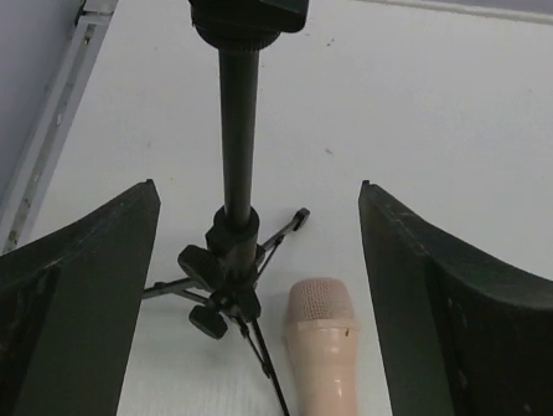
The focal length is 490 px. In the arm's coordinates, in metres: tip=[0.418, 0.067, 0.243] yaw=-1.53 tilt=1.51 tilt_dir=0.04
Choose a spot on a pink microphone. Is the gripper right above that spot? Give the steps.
Pink microphone: at (322, 328)
Going straight down, the gripper lands at: (239, 357)
Gap right in the picture ≈ 0.049 m
Gap up in the picture ≈ 0.008 m
Picture right, in the arm's axes = (cos(yaw), sin(yaw)) = (cos(-1.53), sin(-1.53)) = (0.041, -0.999)
Picture up, in the arm's axes = (-sin(yaw), cos(yaw)) = (0.999, 0.041)
Move = gap right * picture right + gap up * picture up = 0.049 * (0.041, -0.999) + 0.008 * (0.999, 0.041) = (0.010, -0.049) m
New position = tip + move = (0.418, 0.067) + (0.010, -0.049) = (0.428, 0.018) m
Distance to move = sqrt(0.010^2 + (-0.049)^2) = 0.050 m
Lined up (within 0.02 m)? 0.050 >= 0.02, so no
